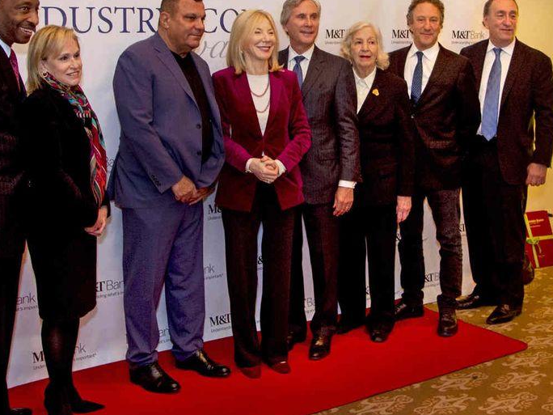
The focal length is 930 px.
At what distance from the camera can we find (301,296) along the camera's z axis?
4.84 m

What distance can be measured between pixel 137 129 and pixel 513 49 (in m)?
2.41

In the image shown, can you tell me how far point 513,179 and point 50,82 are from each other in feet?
9.00

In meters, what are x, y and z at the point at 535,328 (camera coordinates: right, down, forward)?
(1.44, 0.67, 5.14)

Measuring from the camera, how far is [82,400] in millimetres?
4025

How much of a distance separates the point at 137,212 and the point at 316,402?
1.15m

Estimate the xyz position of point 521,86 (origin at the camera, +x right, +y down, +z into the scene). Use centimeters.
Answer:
(140, -69, 523)

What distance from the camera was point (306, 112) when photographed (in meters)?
4.53

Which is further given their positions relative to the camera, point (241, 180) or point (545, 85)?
point (545, 85)

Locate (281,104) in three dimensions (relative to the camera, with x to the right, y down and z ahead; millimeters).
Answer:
(25, -478, 4295)

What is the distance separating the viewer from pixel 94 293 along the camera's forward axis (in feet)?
12.3

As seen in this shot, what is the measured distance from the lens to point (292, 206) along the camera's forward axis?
435cm

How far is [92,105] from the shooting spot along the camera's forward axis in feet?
14.2

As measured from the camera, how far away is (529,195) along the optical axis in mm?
6828

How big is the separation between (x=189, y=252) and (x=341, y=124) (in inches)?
38.3

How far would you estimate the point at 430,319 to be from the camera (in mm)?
5264

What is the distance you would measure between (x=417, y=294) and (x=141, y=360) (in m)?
1.72

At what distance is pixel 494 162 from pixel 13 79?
2868mm

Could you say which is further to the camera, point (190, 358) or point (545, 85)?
point (545, 85)

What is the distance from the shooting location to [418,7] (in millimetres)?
4928

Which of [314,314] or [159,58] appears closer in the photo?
[159,58]
